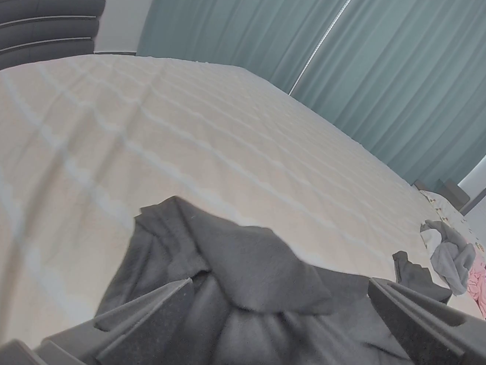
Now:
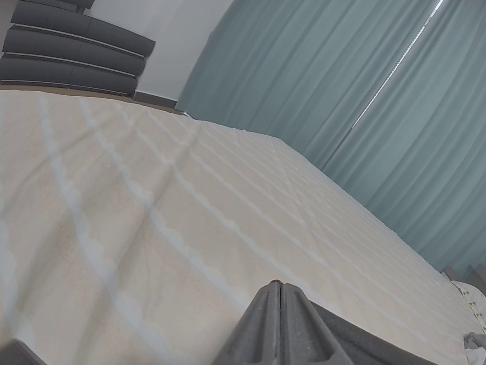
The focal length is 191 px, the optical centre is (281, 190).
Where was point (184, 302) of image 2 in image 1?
[169, 143]
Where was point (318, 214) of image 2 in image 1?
[274, 117]
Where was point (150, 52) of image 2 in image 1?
[102, 10]
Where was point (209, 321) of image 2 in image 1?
[184, 151]
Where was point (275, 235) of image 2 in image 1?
[232, 122]
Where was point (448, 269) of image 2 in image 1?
[417, 182]
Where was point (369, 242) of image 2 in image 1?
[325, 141]
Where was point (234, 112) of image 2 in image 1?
[196, 50]
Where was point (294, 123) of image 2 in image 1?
[257, 52]
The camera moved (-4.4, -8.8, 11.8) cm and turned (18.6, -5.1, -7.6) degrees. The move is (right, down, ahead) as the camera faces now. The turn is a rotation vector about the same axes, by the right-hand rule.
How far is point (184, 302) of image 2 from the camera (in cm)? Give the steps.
Same point in image 1: (169, 143)
Lens distortion: too large to triangulate
Depth ≈ 12.6 cm
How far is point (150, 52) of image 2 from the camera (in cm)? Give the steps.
Same point in image 1: (102, 10)
Lens distortion: too large to triangulate
Depth ≈ 120.4 cm
